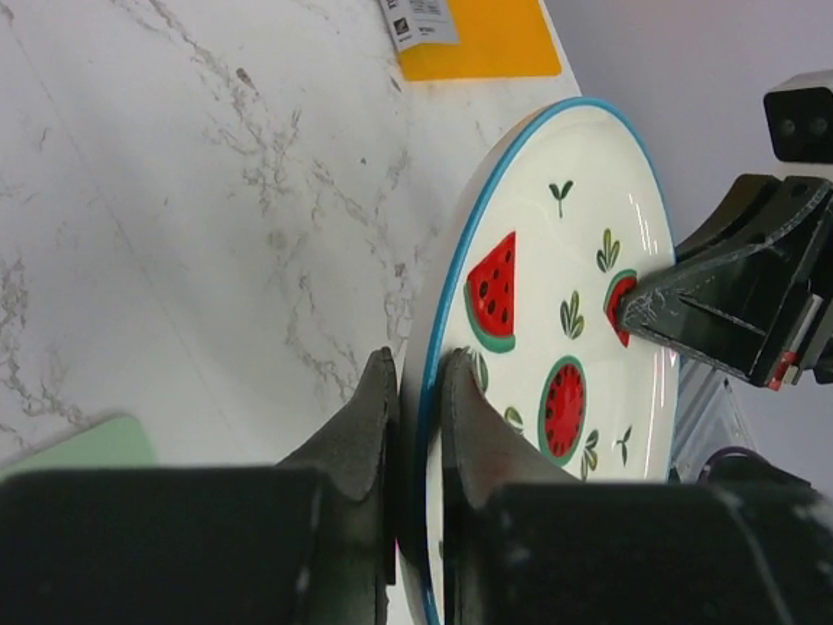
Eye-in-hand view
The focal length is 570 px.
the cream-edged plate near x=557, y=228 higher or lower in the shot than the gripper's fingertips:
higher
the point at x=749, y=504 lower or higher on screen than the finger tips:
lower
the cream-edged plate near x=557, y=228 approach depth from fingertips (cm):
6.6
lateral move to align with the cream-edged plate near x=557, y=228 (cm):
4.7 right
